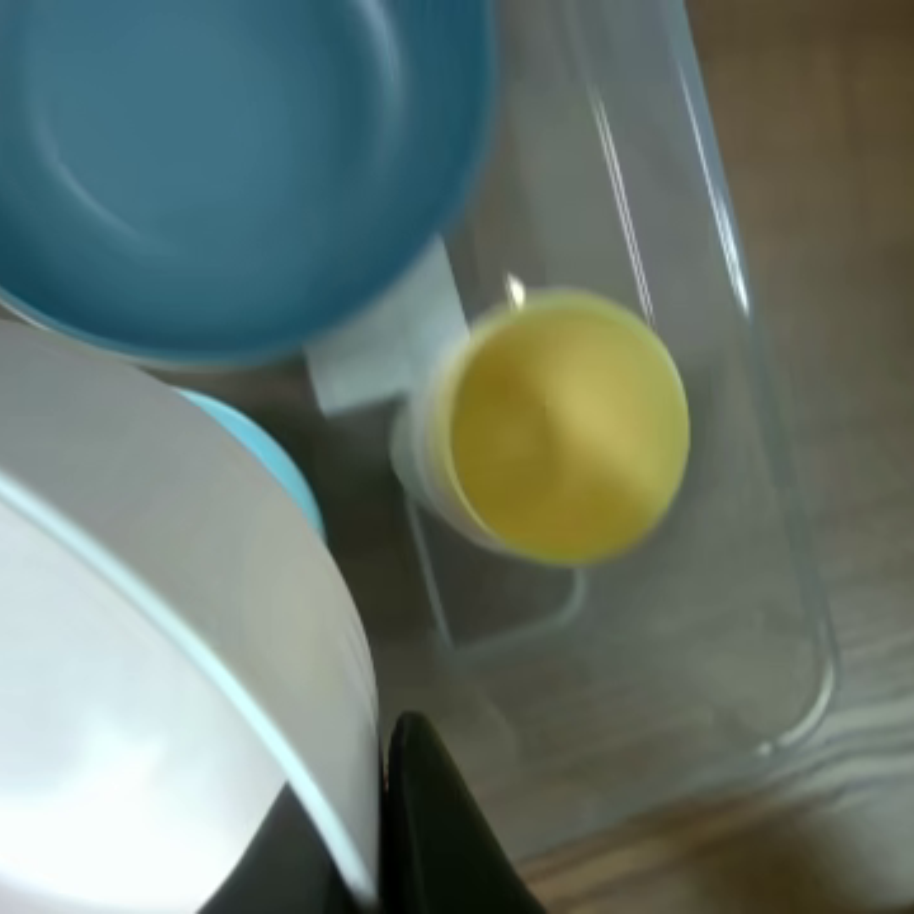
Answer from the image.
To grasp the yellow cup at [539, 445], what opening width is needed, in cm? 7.8 cm.
